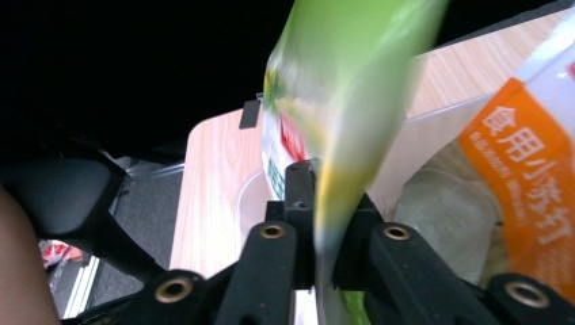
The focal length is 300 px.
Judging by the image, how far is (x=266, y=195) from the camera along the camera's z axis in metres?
0.199

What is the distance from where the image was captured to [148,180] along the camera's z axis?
130.3 cm

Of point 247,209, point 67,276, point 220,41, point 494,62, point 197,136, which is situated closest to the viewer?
point 247,209

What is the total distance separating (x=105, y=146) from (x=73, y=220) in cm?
96.7

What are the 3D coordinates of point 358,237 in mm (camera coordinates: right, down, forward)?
(19, 20, 76)

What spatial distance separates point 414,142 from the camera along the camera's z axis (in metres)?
0.192

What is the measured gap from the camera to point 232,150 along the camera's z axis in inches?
13.53

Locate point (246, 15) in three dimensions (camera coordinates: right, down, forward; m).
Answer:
(-0.105, -0.377, 0.753)

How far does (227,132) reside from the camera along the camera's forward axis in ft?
1.197

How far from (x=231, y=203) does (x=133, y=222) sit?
1074 millimetres

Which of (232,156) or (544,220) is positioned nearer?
(544,220)

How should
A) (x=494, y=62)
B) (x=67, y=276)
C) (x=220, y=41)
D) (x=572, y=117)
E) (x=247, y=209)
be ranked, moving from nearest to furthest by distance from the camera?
(x=572, y=117) → (x=247, y=209) → (x=494, y=62) → (x=220, y=41) → (x=67, y=276)

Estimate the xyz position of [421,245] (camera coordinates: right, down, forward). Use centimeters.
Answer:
(2.9, 1.8, 6.4)

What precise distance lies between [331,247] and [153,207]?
4.150 ft

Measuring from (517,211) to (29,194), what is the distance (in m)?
0.421

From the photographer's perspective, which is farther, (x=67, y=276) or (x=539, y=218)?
(x=67, y=276)

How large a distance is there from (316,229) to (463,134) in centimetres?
11.7

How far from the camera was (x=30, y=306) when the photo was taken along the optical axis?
214 mm

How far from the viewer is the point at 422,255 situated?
0.201 ft

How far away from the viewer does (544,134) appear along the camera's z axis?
0.120 m

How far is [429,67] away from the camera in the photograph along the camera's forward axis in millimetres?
325

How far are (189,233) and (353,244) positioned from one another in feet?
0.833

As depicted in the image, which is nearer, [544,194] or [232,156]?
[544,194]
